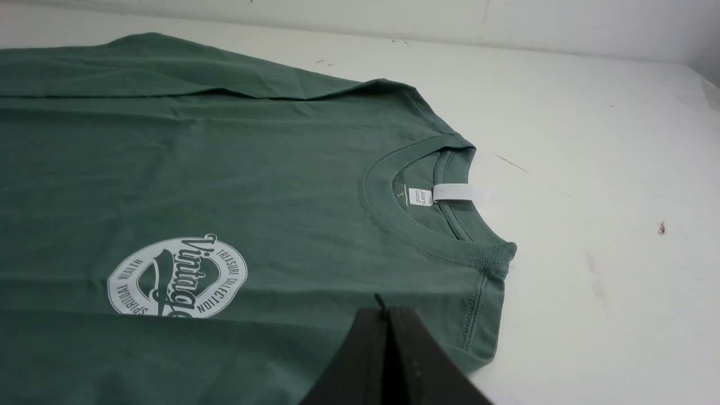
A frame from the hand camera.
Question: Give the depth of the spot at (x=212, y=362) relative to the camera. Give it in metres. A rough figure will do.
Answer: 0.27 metres

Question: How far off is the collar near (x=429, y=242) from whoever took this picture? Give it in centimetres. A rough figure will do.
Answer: 37 centimetres

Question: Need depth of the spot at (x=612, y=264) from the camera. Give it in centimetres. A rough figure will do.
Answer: 38 centimetres

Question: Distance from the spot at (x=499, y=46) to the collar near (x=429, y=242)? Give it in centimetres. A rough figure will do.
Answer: 51 centimetres

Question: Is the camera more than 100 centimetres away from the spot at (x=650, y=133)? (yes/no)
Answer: No

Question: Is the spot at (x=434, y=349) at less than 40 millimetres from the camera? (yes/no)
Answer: No

